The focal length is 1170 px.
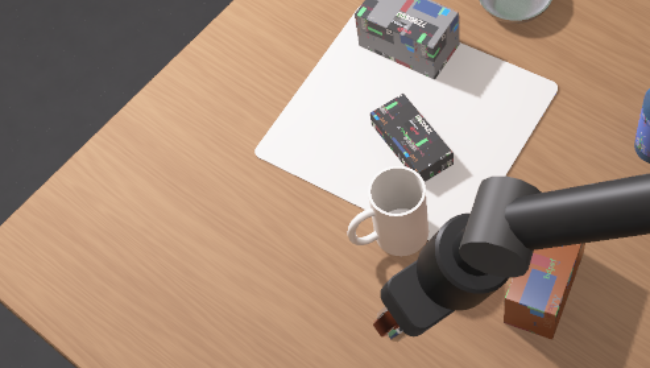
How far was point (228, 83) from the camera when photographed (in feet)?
5.323

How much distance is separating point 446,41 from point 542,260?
353 mm

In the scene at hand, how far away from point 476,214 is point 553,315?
16.40 inches

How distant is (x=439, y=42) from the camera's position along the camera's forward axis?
1.533 metres

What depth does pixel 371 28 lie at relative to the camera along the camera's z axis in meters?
1.568

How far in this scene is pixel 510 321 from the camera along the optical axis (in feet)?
4.546

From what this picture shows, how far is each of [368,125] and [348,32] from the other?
16.0cm

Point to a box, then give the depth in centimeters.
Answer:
[412, 137], 150.4 centimeters

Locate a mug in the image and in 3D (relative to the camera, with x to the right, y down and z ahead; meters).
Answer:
[394,198], at (0.087, 0.018, 1.461)

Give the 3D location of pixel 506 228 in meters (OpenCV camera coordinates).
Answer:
(0.145, 0.036, 0.930)

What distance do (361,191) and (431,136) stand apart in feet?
0.377

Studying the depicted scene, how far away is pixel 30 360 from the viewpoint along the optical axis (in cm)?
236.3

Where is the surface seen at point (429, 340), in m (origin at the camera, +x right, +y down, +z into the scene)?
(0.124, 0.187, 1.400)

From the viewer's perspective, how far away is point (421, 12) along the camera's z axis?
1551 mm

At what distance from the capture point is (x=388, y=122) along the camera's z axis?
59.86 inches

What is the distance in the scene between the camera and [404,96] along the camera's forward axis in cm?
153.7
